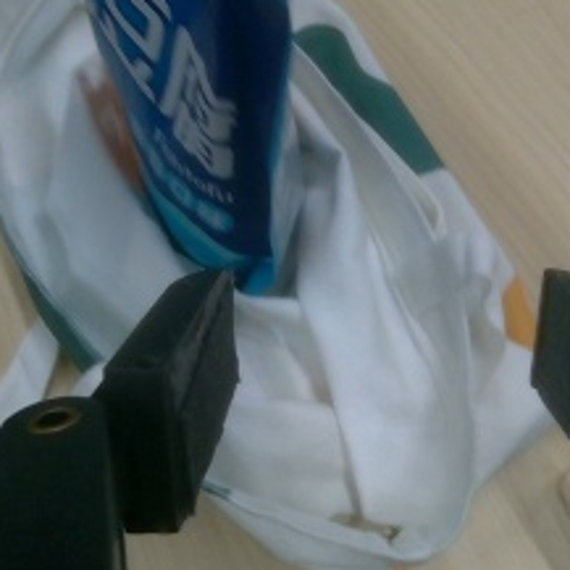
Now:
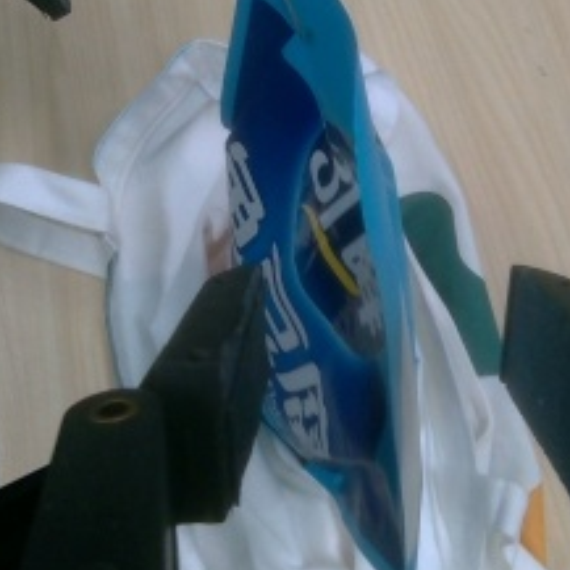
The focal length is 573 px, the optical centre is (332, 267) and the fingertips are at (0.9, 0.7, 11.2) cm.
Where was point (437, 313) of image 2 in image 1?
[352, 120]
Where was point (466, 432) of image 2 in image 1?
[413, 212]
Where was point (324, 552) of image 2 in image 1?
[293, 393]
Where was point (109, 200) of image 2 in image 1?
out of view
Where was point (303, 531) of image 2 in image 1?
[264, 375]
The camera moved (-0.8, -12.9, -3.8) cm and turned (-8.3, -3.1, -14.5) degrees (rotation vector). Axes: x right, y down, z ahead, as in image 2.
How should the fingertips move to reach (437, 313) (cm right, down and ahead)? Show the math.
In image 1: (352, 120)
Lens distortion: small
With the camera's turn undone = (352, 120) rotated by (8.3, 3.1, 14.5) degrees = (434, 42)
Disparity in y = 42 - 313 = -271 px
Pixels from centre = 42 - 267 = -225 px
Depth = (focal length * move down - pixels from centre * move ahead) / disparity = (573 * (-12.9) - (-225) * (-3.8)) / (-271) = (-7391.7 - 855) / (-271) = -8246.7 / (-271) = 30.4 cm
Right of the camera = (x - centre x) * depth / focal length = (437 - 332) * 30.4 / 573 = 5.6 cm
Down from the camera = (y - centre y) * depth / focal length = (313 - 267) * 30.4 / 573 = 2.4 cm
Offset = (right, down, depth) - fingertips = (5.6, 2.4, 30.4) - (0.9, 0.7, 11.2) = (4.7, 1.7, 19.2) cm
Would closing now pinch that exact spot? no
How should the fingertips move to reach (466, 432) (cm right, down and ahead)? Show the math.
In image 1: (413, 212)
Lens distortion: small
With the camera's turn undone = (413, 212) rotated by (8.3, 3.1, 14.5) degrees = (469, 153)
Disparity in y = 153 - 432 = -279 px
Pixels from centre = 153 - 267 = -114 px
Depth = (focal length * move down - pixels from centre * move ahead) / disparity = (573 * (-12.9) - (-114) * (-3.8)) / (-279) = (-7391.7 - 433.2) / (-279) = -7824.9 / (-279) = 28.0 cm
Right of the camera = (x - centre x) * depth / focal length = (466 - 332) * 28.0 / 573 = 6.5 cm
Down from the camera = (y - centre y) * depth / focal length = (432 - 267) * 28.0 / 573 = 8.1 cm
Offset = (right, down, depth) - fingertips = (6.5, 8.1, 28.0) - (0.9, 0.7, 11.2) = (5.6, 7.4, 16.8) cm
Would closing now pinch that exact spot? no
